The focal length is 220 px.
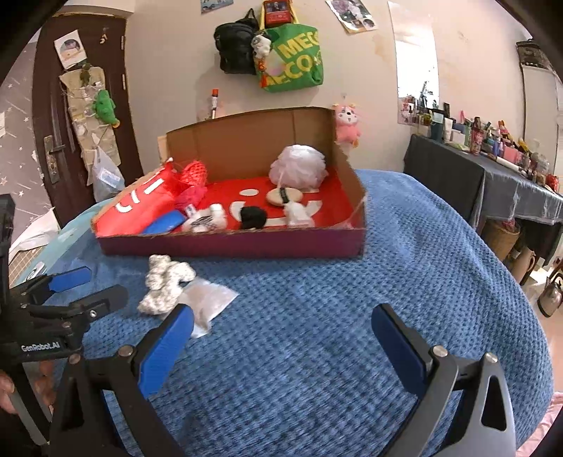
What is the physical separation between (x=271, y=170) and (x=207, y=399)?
0.348m

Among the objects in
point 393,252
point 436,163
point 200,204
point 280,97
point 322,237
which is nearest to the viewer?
point 322,237

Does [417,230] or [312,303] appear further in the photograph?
[417,230]

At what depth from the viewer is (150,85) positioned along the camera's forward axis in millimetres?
918

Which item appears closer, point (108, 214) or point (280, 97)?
point (108, 214)

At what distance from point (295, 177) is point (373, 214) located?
0.446 ft

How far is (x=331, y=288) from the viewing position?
0.588 ft

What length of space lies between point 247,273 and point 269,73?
40.32 inches

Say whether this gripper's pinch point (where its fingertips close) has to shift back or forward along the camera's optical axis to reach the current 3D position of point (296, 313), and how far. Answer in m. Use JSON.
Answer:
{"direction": "forward", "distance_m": 0.033}

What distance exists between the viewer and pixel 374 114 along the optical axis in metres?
0.967

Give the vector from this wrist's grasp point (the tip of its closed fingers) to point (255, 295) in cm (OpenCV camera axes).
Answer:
(-2.4, 0.8, 5.3)

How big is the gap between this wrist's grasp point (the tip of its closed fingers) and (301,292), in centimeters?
5.2

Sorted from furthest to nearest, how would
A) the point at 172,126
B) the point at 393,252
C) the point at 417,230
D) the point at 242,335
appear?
the point at 172,126 > the point at 417,230 > the point at 393,252 > the point at 242,335

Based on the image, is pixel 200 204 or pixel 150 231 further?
pixel 200 204

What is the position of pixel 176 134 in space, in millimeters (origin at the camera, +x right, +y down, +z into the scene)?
(-223, -234, 376)

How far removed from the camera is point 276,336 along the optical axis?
0.147 meters

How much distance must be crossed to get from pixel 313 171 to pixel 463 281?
10.46 inches

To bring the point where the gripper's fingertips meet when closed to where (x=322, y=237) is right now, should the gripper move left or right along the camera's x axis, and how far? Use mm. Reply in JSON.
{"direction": "right", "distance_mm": 34}

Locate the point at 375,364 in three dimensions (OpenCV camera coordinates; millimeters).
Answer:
(63, 80, 118)

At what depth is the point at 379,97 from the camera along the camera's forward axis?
90.3 centimetres

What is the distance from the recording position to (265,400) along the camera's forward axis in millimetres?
107

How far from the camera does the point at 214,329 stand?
6.08 inches

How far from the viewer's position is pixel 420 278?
0.172 meters

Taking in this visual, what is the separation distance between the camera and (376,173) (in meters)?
0.419

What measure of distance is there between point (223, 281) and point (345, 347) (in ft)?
0.411

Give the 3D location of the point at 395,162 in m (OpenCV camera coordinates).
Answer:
(0.691, -0.497, 1.116)

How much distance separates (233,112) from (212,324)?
1.224 metres
